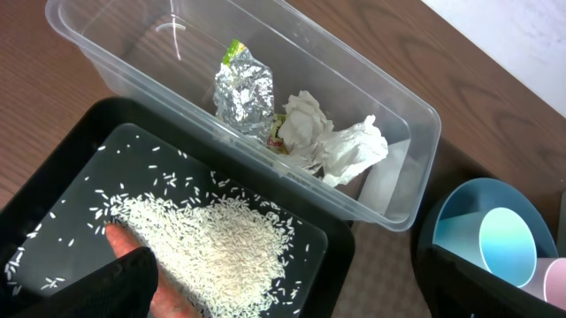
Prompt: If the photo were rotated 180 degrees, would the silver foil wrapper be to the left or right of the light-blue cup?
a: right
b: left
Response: a: right

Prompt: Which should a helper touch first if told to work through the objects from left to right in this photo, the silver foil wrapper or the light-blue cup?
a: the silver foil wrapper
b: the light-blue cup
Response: a: the silver foil wrapper

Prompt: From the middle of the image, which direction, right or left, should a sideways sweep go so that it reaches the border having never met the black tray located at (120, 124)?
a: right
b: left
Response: a: right

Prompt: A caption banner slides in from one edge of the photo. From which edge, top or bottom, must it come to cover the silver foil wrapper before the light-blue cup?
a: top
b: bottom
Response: a: top

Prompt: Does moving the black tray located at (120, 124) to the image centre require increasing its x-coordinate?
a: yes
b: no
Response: a: yes

